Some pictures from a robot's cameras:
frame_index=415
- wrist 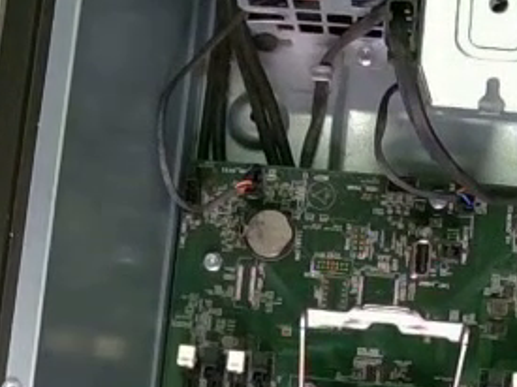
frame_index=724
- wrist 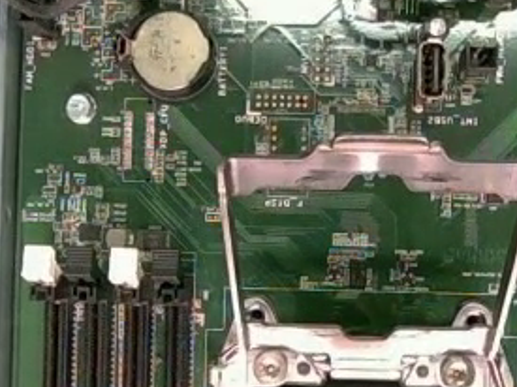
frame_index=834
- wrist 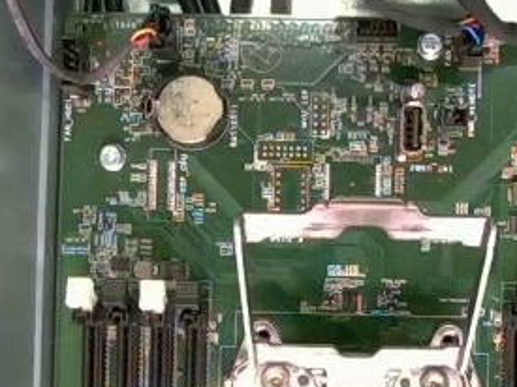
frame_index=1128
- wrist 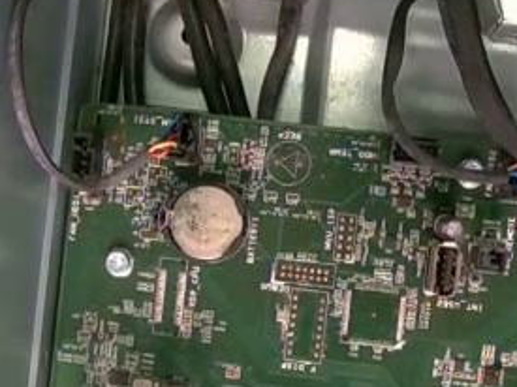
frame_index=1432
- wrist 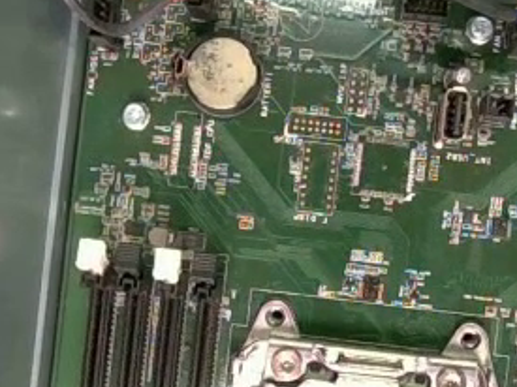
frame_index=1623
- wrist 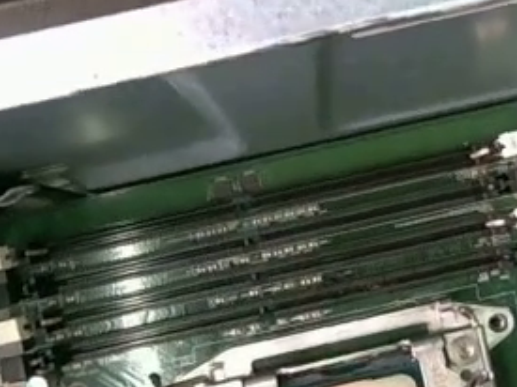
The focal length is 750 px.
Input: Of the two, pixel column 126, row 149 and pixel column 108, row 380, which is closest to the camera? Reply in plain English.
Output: Should be pixel column 126, row 149.
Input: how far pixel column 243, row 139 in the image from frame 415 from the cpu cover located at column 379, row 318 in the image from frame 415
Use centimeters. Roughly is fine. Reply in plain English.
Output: Approximately 10 cm.
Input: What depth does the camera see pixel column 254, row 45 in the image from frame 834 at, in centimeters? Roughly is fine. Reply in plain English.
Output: Around 23 cm.
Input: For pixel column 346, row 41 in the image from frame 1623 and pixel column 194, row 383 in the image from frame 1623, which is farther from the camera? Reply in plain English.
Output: It would be pixel column 194, row 383 in the image from frame 1623.
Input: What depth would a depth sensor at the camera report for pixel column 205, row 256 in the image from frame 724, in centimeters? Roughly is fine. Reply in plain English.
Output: Its depth is about 19 cm.
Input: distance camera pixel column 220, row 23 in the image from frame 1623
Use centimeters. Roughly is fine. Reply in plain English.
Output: Around 7 cm.
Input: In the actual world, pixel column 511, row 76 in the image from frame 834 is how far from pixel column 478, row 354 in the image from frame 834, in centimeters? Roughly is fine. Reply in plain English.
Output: 8 cm or so.
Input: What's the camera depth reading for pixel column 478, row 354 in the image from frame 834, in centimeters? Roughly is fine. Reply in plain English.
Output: That's 21 cm.
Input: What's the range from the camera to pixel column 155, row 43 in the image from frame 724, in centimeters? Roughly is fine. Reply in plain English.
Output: 19 cm, roughly.
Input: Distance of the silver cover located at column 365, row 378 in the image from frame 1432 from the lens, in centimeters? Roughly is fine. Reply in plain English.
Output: Estimated at 20 cm.
